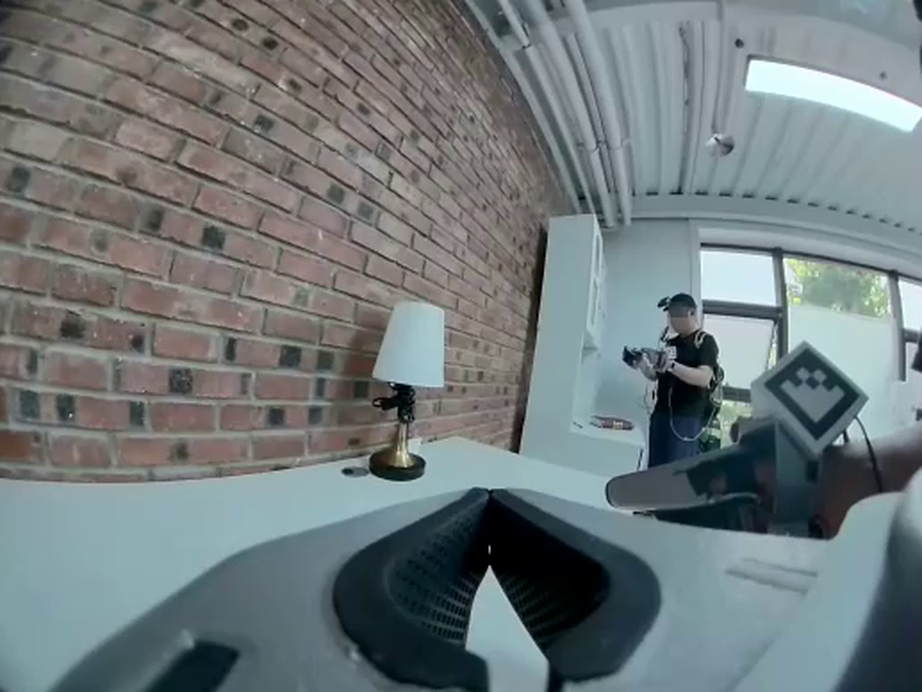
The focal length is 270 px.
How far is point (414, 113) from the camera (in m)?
0.597
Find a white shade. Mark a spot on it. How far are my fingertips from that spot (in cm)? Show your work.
Where the fingertips would meet: at (506, 484), depth ≈ 11.0 cm
White shade: at (409, 359), depth ≈ 53.4 cm
Ahead = object depth - fingertip depth = 53.4 - 11.0 = 42.4 cm
Right of the fingertips ≈ -16.7 cm
Down from the fingertips ≈ -5.6 cm
Distance = √(ahead² + right² + down²) = √(42.4² + (-16.7)² + (-5.6)²) = 45.9 cm
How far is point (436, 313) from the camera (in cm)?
58.1
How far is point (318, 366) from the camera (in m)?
0.513
